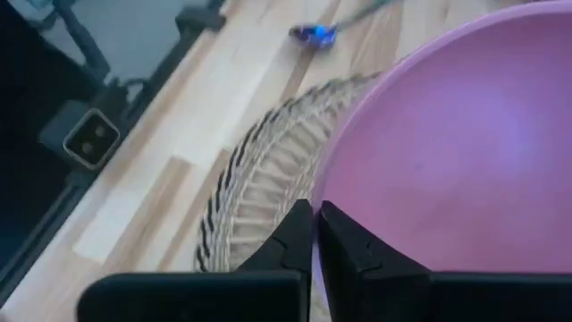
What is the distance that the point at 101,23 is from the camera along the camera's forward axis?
0.35 meters

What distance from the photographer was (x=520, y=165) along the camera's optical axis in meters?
0.12

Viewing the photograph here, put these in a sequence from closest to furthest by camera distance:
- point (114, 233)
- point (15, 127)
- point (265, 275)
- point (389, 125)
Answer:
point (265, 275), point (389, 125), point (114, 233), point (15, 127)

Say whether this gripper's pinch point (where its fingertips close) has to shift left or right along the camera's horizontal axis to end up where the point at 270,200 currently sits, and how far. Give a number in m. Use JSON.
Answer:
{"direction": "left", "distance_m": 0.026}

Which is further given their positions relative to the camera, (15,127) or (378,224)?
(15,127)

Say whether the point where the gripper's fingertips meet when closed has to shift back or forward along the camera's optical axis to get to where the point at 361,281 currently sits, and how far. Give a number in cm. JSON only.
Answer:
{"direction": "back", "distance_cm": 5.2}

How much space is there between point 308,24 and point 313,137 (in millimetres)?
160

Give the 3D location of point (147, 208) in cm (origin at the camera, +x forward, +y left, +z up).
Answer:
(25.6, 12.5, -4.1)

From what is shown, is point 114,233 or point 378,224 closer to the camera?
point 378,224

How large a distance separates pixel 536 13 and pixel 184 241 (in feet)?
0.83

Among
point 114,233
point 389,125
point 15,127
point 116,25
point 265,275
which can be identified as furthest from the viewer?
point 116,25

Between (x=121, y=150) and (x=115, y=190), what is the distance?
0.134 ft

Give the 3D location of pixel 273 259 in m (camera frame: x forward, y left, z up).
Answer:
(0.062, 0.003, -0.021)

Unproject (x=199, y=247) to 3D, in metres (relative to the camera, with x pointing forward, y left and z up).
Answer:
(0.240, 0.073, -0.070)

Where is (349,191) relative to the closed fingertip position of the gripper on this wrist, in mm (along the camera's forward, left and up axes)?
(7, -14, 7)

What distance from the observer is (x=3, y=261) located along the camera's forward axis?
23.7 centimetres

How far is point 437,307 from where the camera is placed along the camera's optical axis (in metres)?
0.04

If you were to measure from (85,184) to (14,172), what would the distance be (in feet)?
0.24

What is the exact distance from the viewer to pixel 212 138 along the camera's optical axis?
0.936 ft

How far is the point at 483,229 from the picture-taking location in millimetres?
130

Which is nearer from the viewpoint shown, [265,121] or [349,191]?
[349,191]

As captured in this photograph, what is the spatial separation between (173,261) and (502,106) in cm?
24.0

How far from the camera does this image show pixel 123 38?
34.1cm

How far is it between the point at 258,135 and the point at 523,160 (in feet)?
0.69

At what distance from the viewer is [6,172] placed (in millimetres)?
272

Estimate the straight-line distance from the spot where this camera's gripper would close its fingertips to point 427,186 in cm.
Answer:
5.4

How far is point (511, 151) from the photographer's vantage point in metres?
0.12
